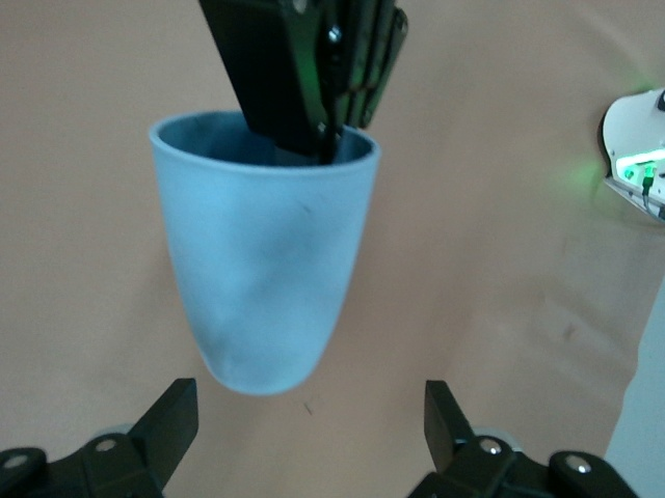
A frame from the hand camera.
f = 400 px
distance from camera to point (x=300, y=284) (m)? 0.142 m
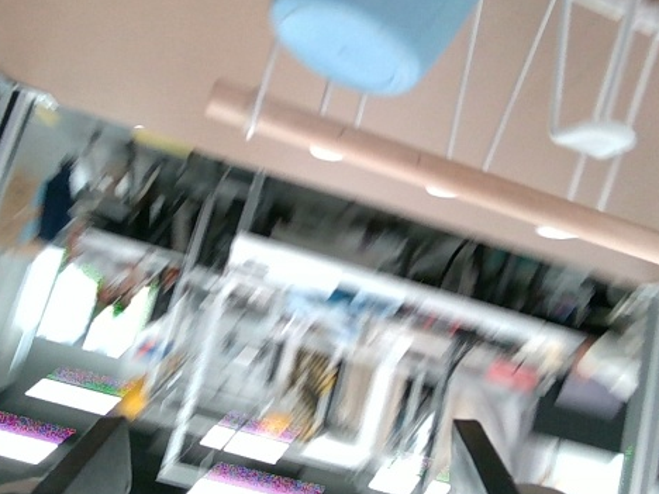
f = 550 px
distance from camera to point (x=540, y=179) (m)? 0.625 m
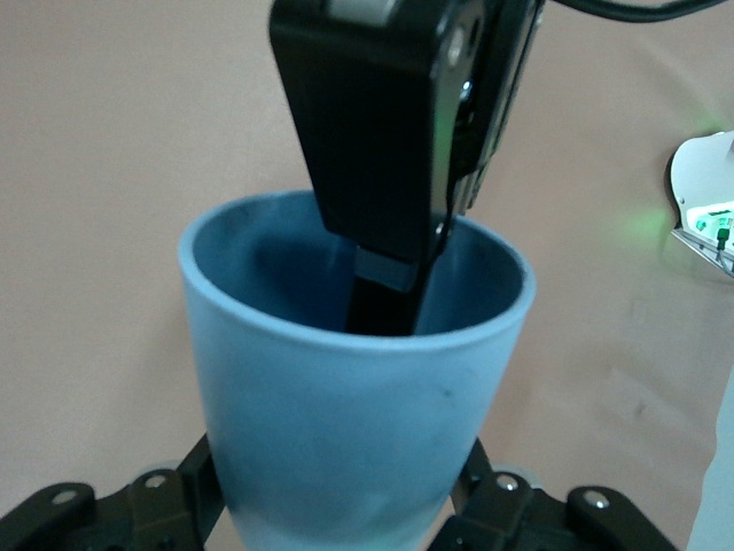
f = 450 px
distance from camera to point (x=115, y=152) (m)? 0.449 m
